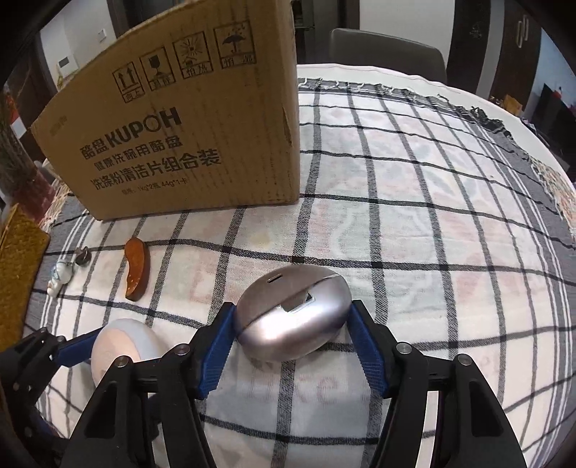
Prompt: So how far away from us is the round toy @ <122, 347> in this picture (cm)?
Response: 9.0 cm

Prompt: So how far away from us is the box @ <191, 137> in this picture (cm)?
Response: 11.0 cm

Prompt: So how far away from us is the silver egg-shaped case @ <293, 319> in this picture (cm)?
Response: 9.6 cm

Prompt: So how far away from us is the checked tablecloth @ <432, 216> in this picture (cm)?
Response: 15.5 cm

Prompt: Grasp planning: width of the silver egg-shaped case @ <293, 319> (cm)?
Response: 6.1 cm

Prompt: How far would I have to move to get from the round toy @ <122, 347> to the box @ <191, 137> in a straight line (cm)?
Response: 13.0 cm

